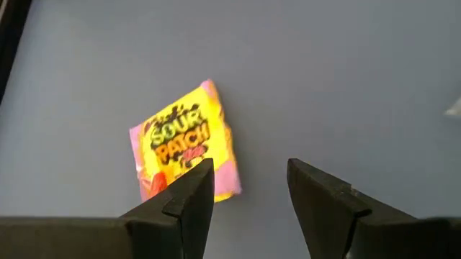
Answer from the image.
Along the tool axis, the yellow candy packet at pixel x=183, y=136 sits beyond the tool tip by 1.3 in.
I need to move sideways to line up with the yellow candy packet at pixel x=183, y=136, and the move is 1.5 in to the left.
